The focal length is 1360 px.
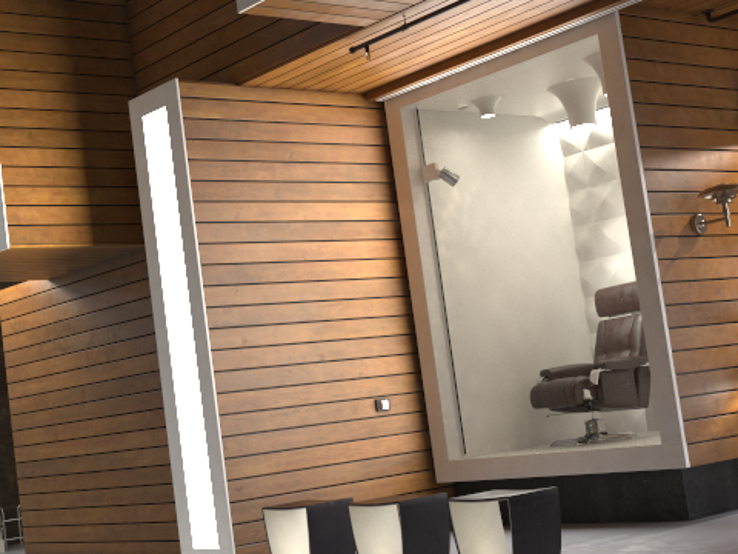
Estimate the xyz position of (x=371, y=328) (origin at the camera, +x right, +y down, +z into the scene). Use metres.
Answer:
(0.01, 0.35, 9.27)

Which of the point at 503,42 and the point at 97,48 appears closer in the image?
the point at 503,42

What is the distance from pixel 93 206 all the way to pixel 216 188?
1202 mm

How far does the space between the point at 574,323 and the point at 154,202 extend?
3.48 m

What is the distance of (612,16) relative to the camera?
323 inches

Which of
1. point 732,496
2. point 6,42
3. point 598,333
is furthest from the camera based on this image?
point 598,333

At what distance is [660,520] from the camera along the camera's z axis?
8.31 m

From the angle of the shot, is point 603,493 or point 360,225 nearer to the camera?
point 603,493

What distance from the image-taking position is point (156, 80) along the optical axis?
31.3 ft

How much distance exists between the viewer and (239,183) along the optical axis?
871 centimetres

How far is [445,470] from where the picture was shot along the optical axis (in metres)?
9.34

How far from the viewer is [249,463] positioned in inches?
331

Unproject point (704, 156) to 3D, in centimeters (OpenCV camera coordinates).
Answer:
(205, -74, 857)

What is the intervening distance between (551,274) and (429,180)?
4.53 ft

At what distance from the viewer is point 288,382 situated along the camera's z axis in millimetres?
8724

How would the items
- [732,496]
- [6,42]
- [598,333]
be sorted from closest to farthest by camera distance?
[732,496], [6,42], [598,333]

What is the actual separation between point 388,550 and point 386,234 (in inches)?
109

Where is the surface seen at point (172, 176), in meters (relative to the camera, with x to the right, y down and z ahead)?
(-1.24, -0.64, 8.57)

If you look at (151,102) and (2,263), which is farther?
(2,263)

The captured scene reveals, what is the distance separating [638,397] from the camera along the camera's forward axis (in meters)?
9.42

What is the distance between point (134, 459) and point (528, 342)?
9.85ft

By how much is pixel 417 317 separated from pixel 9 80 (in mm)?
3222

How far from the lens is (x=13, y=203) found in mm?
8905
